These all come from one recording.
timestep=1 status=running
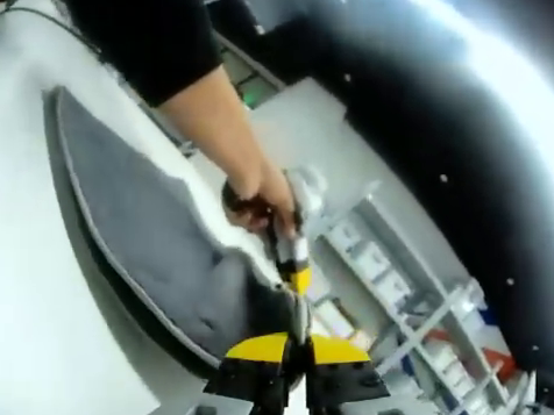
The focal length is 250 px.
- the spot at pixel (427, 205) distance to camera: 286 cm
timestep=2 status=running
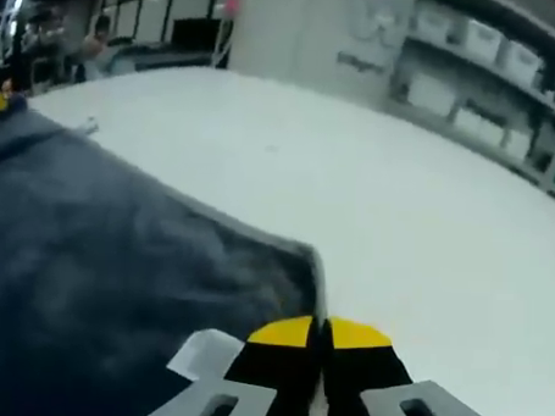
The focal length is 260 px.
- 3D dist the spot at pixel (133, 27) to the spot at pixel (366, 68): 431 cm
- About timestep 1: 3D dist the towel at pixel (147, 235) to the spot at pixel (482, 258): 355 cm
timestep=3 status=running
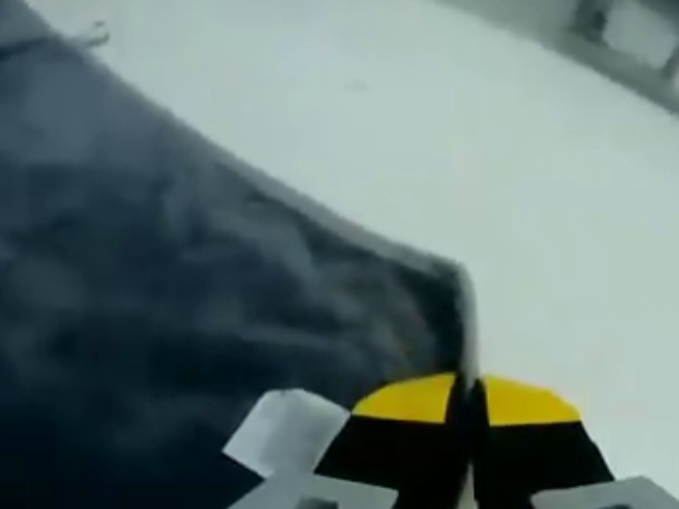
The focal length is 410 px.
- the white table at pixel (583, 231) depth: 20 cm
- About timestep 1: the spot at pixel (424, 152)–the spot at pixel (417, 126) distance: 33 cm
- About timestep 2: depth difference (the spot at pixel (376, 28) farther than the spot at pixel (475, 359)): 172 cm
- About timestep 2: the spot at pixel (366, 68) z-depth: 204 cm
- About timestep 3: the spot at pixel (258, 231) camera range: 16 cm
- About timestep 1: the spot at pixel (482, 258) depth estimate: 233 cm
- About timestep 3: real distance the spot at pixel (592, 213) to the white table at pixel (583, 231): 3 cm
